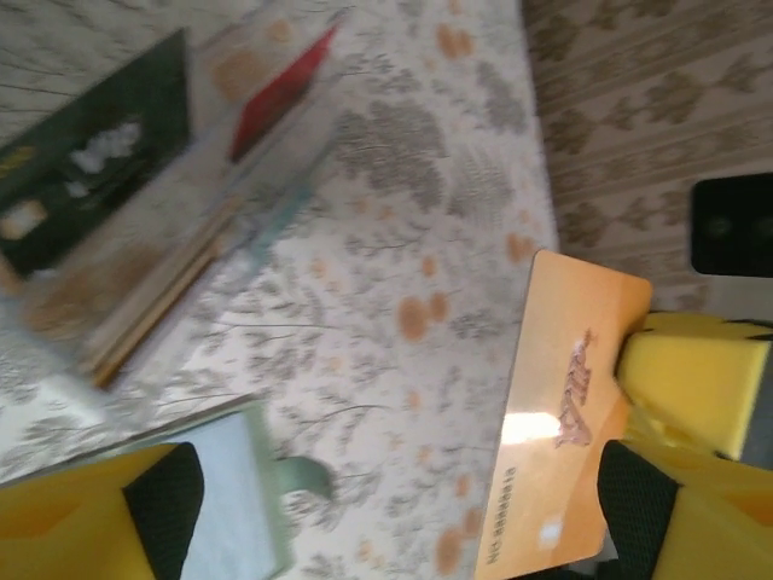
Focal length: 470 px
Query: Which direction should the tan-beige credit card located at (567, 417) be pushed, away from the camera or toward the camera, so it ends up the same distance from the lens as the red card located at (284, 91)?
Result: Away from the camera
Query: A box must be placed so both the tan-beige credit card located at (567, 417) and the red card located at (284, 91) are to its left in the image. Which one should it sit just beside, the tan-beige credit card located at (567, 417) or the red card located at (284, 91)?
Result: The tan-beige credit card
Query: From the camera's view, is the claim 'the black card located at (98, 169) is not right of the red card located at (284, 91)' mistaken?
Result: No
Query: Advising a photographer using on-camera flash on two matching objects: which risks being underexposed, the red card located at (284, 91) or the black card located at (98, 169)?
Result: The red card
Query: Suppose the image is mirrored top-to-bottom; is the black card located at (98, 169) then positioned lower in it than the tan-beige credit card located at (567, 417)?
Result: Yes
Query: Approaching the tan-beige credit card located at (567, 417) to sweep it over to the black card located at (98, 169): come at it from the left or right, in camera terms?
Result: Right
